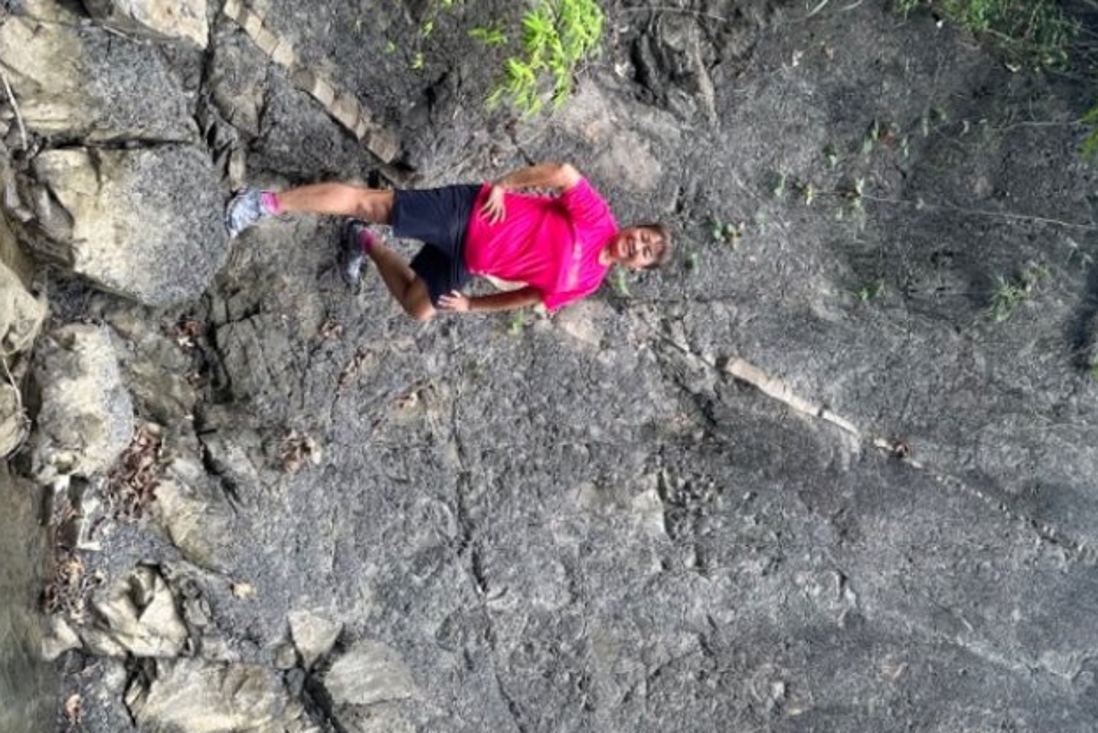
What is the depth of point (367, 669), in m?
4.887
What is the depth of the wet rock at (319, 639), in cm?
476.2
